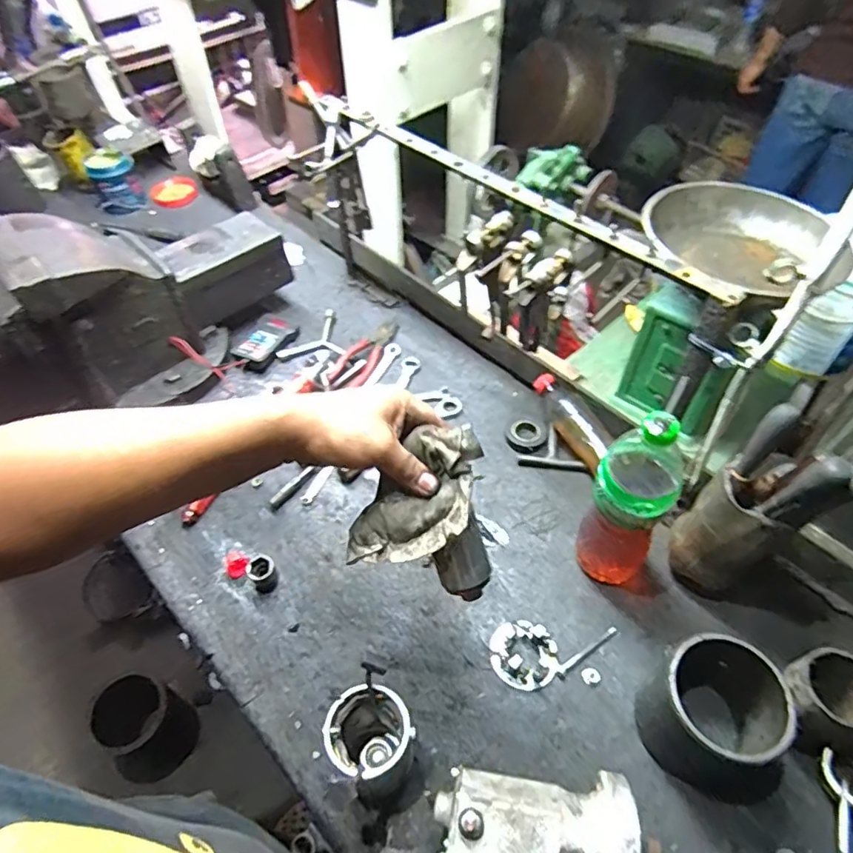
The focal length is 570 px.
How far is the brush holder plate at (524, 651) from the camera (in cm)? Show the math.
Edge pixels: (524, 620), (524, 692)
Actual size ≈ 8.0 cm
Size in pixels = 692 − 620 = 72 px
Depth = focal length × actual size ÷ size in pixels = 570 × 8.0 ÷ 72 = 63.3 cm
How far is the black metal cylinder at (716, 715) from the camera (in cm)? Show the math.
Edge pixels: (715, 633), (716, 795)
Actual size ≈ 15.9 cm
Size in pixels = √((716 − 715)² + (795 − 633)²) = 162 px
Depth = focal length × actual size ÷ size in pixels = 570 × 15.9 ÷ 162 = 55.9 cm
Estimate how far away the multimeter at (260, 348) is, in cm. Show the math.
Edge pixels: (288, 323), (245, 368)
Actual size ≈ 10.4 cm
Size in pixels = √((288 − 245)² + (368 − 323)²) = 62 px
Depth = focal length × actual size ÷ size in pixels = 570 × 10.4 ÷ 62 = 95.6 cm
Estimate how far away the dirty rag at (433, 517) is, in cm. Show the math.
Edge pixels: (467, 425), (383, 561)
Actual size ≈ 13.5 cm
Size in pixels = √((467 − 383)² + (561 − 425)²) = 160 px
Depth = focal length × actual size ÷ size in pixels = 570 × 13.5 ÷ 160 = 48.1 cm
